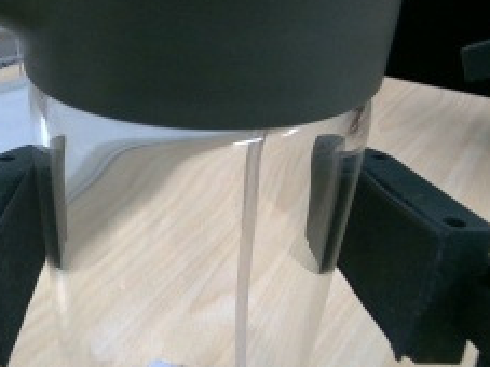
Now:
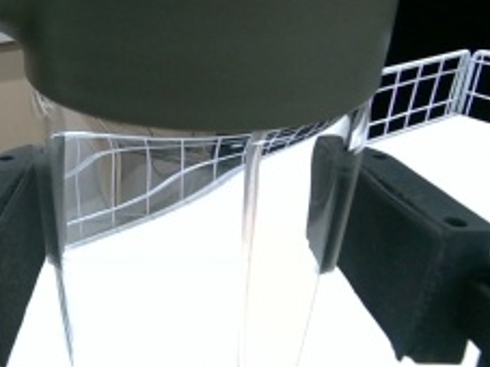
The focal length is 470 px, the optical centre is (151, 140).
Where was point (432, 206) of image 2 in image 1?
on the gripper
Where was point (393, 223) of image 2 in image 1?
on the gripper
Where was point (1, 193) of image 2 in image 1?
on the gripper
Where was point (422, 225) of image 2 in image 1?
on the gripper
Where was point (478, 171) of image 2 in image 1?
out of view
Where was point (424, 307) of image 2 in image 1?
on the gripper
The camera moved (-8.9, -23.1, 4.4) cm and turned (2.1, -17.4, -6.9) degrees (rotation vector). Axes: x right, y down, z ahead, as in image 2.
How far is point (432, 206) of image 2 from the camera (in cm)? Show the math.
Same point in image 1: it moves with the camera, so can't triangulate
Estimated depth: about 7.6 cm
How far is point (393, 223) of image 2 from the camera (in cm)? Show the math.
Same point in image 1: it moves with the camera, so can't triangulate
Estimated depth: about 7.9 cm
